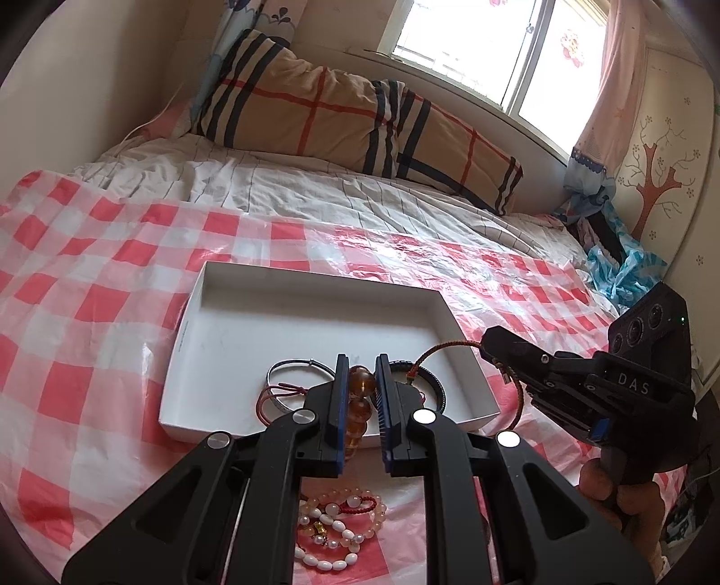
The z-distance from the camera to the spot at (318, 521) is 14.4 cm.
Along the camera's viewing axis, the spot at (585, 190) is 97.9 cm out.
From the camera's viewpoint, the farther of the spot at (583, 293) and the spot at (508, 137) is the spot at (508, 137).
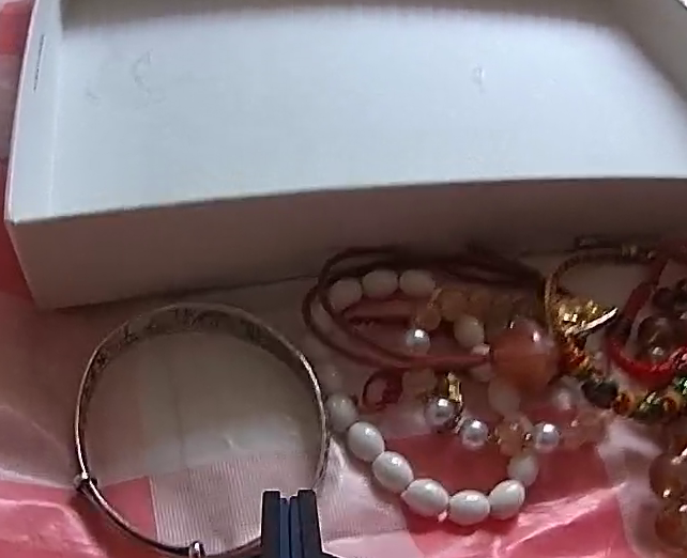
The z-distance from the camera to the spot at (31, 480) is 13.3 cm.
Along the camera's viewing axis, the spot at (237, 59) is 24.4 cm out.
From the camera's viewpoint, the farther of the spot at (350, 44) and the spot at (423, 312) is the spot at (350, 44).
